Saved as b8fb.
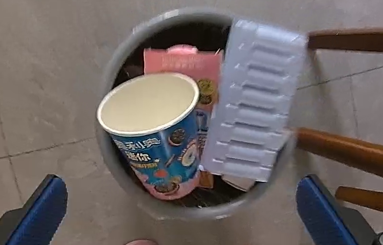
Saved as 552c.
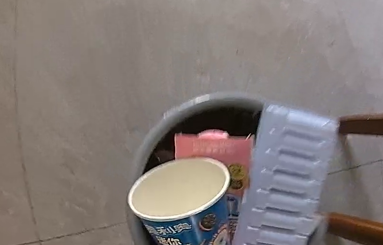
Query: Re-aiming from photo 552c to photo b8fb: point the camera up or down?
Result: down
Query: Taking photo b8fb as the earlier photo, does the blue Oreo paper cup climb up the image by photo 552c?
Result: no
